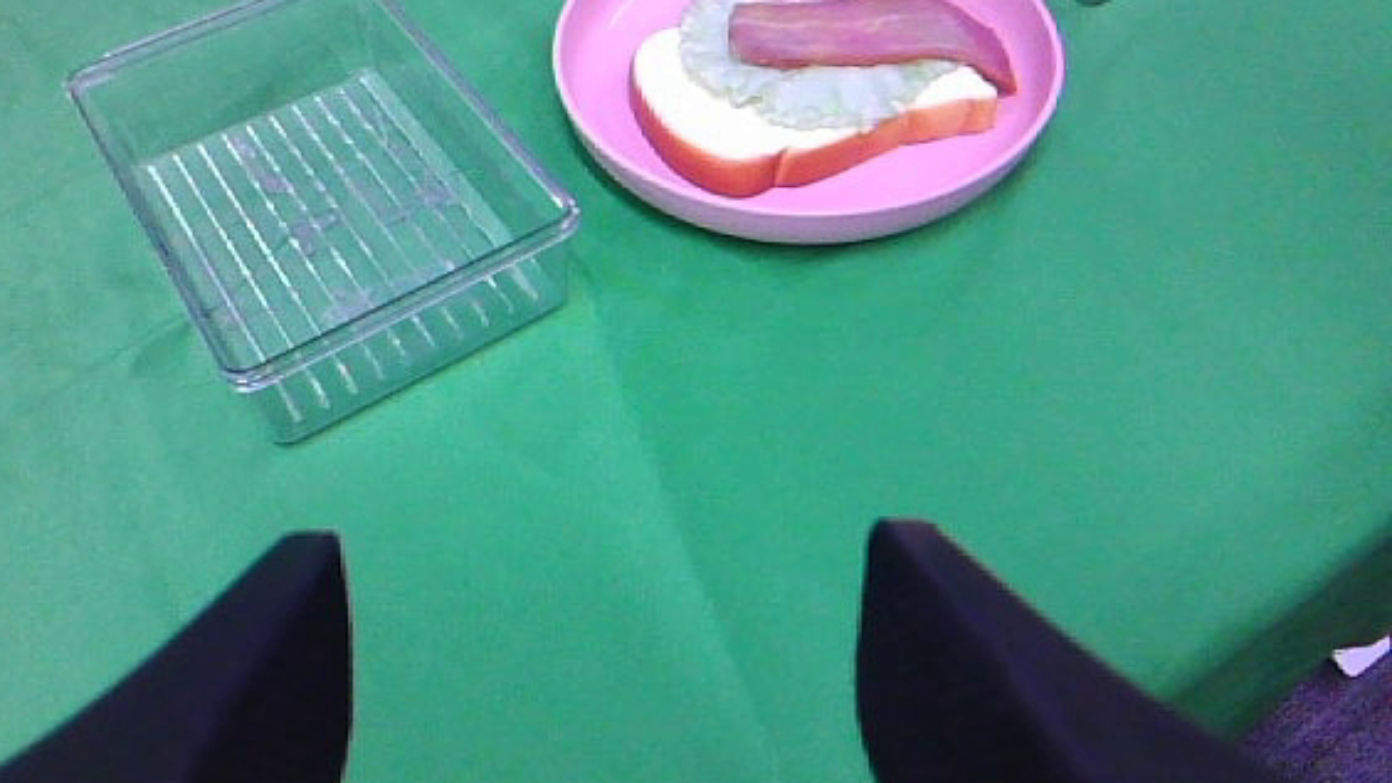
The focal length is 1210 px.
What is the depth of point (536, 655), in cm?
37.6
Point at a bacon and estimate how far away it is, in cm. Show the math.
Position in the image: (879, 25)
Edges: (732, 17), (1002, 47)
Size in pixels = √((1002 - 732)² + (47 - 17)²) = 272 px
True size ≈ 11.6 cm
Distance = focal length × true size / size in pixels = 1210 × 11.6 / 272 = 51.6 cm
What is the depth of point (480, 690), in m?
0.370
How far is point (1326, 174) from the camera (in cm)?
49.2
